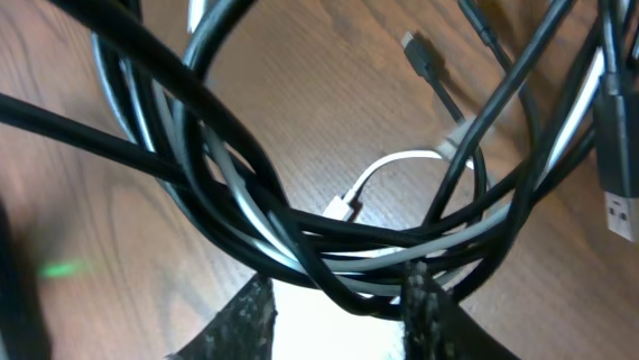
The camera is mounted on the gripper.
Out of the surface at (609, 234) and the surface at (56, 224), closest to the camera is the surface at (609, 234).
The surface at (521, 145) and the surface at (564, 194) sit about 2.8 cm from each other.
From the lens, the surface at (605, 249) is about 14.9 cm away.
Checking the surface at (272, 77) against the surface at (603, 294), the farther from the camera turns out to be the surface at (272, 77).
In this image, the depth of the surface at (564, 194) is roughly 15.8 cm.
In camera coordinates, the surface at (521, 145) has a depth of 16.8 cm.
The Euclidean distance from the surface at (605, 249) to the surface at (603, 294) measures 1.9 cm.
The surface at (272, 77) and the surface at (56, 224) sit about 27.6 cm from each other.
